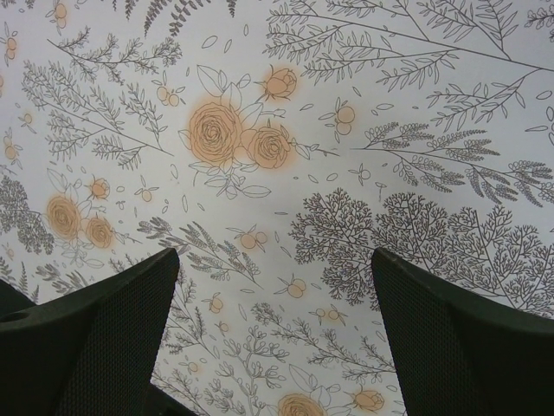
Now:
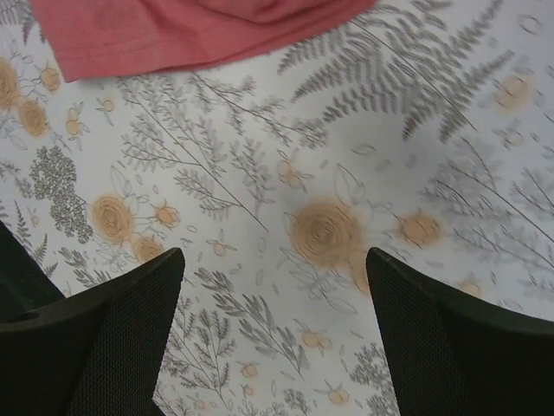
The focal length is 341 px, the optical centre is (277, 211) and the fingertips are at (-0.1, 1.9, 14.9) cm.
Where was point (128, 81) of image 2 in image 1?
[34, 89]
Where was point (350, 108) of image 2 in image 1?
[184, 15]
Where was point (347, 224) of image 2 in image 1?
[226, 112]
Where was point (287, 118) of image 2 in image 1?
[147, 50]
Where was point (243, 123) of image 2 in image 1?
[120, 74]
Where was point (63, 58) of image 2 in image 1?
out of view
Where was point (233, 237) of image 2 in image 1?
[151, 177]
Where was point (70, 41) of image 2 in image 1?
out of view
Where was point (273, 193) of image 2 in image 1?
[163, 119]
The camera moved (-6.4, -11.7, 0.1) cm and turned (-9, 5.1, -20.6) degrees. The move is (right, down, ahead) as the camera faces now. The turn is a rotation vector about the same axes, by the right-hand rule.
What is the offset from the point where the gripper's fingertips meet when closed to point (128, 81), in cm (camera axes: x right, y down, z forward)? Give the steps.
Match in image 1: (34, 89)
Lens distortion: small
Without the rotation = (34, 89) rotated by (9, -5.1, 20.6) degrees = (39, -86)
Disparity in y = -86 - 81 = -167 px
Pixels from centre = -86 - 211 = -297 px
Depth = (focal length * move down - pixels from centre * move ahead) / disparity = (341 * (-11.7) - (-297) * 0.1) / (-167) = (-3989.7 - (-29.7)) / (-167) = -3960 / (-167) = 23.7 cm
Right of the camera: about -10.4 cm
Down from the camera: about -9.2 cm
From the fingertips = (right, down, depth) - fingertips = (-10.4, -9.2, 23.7) - (-0.1, 1.9, 14.9) = (-10.3, -11.1, 8.8) cm
Between the fingers? no
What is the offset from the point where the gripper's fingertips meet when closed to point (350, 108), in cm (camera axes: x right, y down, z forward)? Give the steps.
Match in image 1: (184, 15)
Lens distortion: small
Without the rotation = (184, 15) rotated by (9, -5.1, 20.6) degrees = (235, -99)
Disparity in y = -99 - 108 = -207 px
Pixels from centre = -99 - 211 = -310 px
Depth = (focal length * move down - pixels from centre * move ahead) / disparity = (341 * (-11.7) - (-310) * 0.1) / (-207) = (-3989.7 - (-31)) / (-207) = -3958.7 / (-207) = 19.1 cm
Right of the camera = (x - centre x) * depth / focal length = (350 - 277) * 19.1 / 341 = 4.1 cm
Down from the camera = (y - centre y) * depth / focal length = (108 - 211) * 19.1 / 341 = -5.8 cm
From the fingertips = (right, down, depth) - fingertips = (4.1, -5.8, 19.1) - (-0.1, 1.9, 14.9) = (4.2, -7.7, 4.2) cm
Between the fingers? no
